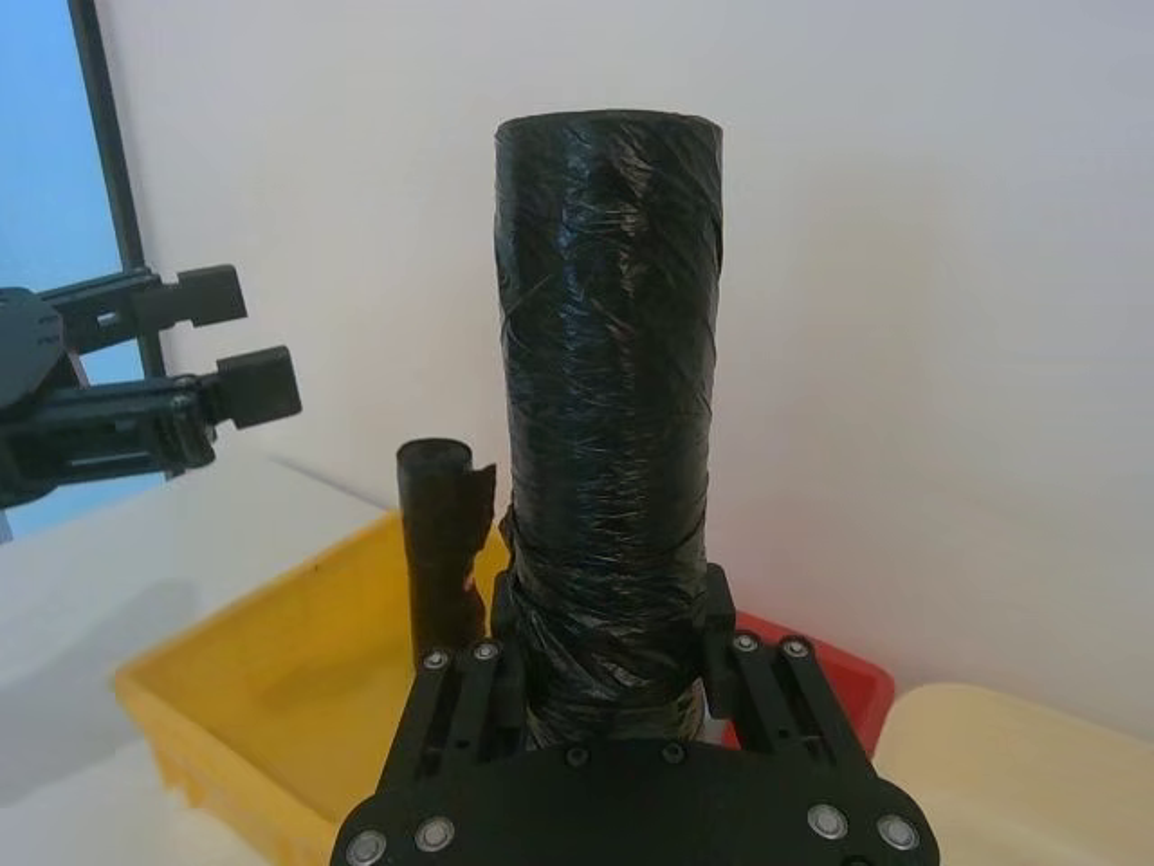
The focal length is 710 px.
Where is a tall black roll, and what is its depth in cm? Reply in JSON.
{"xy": [606, 193], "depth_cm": 11.7}
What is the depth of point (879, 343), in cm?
40.4
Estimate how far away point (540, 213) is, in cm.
12.2
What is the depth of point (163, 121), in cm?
70.2
